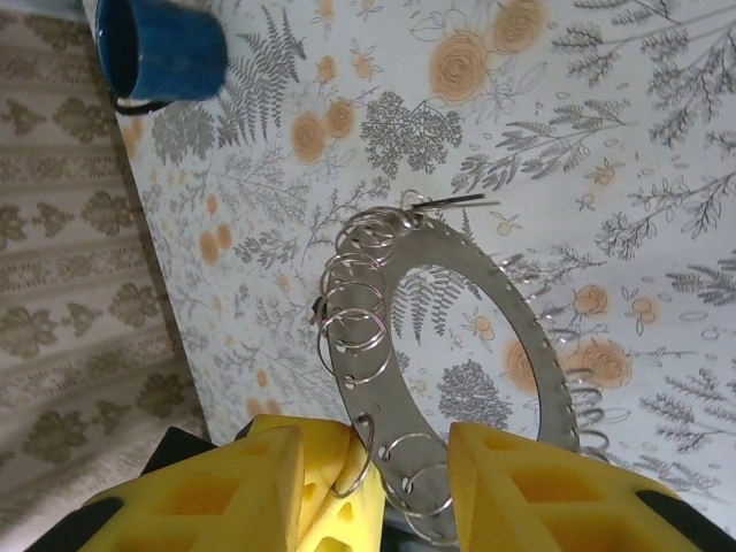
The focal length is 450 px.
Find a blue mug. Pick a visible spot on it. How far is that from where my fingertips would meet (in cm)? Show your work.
Where the fingertips would meet: at (377, 446), depth ≈ 9.3 cm
Blue mug: at (162, 51), depth ≈ 37.3 cm
Ahead = object depth − fingertip depth = 37.3 − 9.3 = 28.0 cm
Right of the fingertips ≈ -17.7 cm
Down from the fingertips ≈ -22.4 cm
Straight-line distance = √(ahead² + right² + down²) = √(28.0² + (-17.7)² + (-22.4)²) = 40.0 cm
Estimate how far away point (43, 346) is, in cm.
57.7
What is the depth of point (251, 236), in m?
0.462
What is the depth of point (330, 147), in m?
0.363
